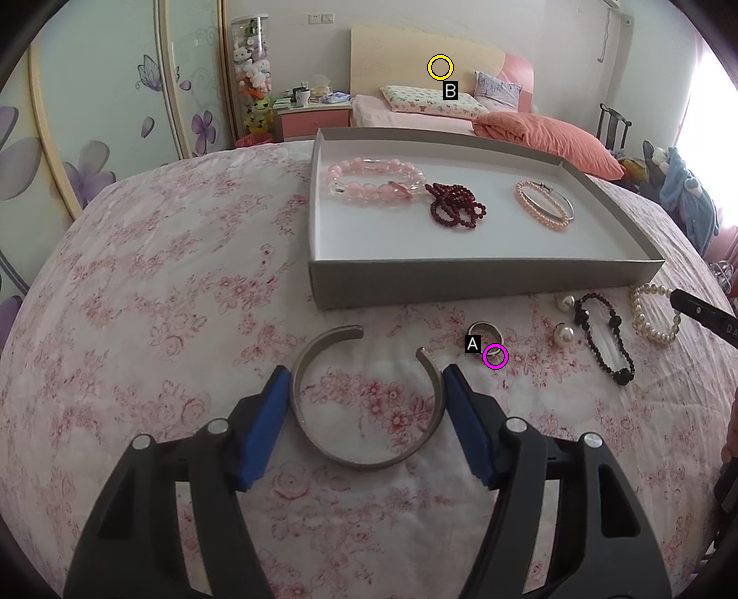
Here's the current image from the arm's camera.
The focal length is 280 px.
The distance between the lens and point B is 145.9 centimetres.
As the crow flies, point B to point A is 219.3 centimetres.
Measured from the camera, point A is 13.6 centimetres away.
